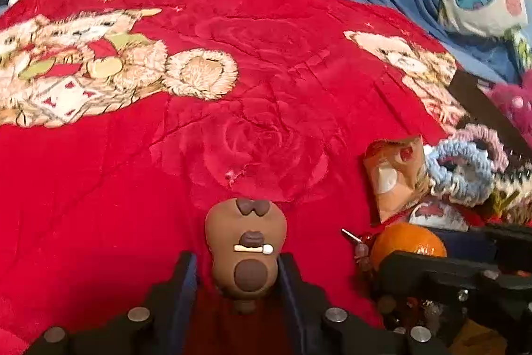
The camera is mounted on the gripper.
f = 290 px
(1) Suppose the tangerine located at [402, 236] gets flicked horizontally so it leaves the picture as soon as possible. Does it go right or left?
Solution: right
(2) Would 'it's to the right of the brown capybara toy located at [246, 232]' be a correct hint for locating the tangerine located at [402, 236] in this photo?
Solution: yes
